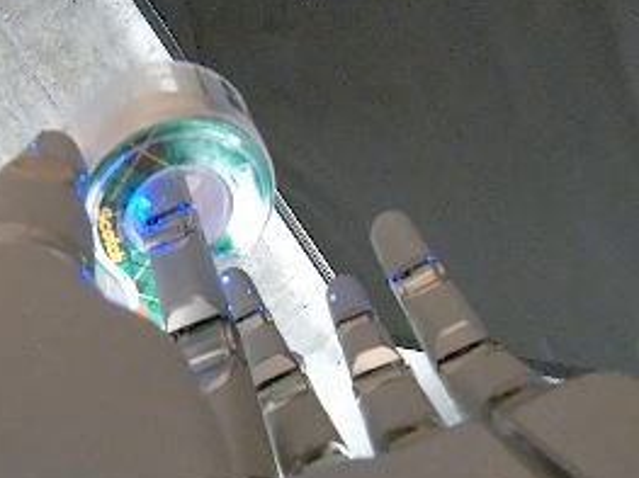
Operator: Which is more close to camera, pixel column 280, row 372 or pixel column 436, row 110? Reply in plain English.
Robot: In the depth comparison of pixel column 280, row 372 and pixel column 436, row 110, the closer one is pixel column 280, row 372.
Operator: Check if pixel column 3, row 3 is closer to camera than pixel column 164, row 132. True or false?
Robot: false
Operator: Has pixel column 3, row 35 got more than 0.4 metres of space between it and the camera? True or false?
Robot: true
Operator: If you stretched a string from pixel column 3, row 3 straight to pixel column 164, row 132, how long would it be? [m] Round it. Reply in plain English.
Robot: As the crow flies, pixel column 3, row 3 to pixel column 164, row 132 is 0.81 metres.
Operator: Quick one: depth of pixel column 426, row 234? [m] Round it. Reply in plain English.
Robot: The distance from the camera to pixel column 426, row 234 is 0.85 metres.
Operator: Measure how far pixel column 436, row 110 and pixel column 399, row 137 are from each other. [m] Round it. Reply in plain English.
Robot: The segment joining pixel column 436, row 110 and pixel column 399, row 137 has a length of 0.07 metres.
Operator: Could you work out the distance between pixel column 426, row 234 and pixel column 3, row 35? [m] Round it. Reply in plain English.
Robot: The estimated distance from pixel column 3, row 35 to pixel column 426, row 234 is 0.67 metres.
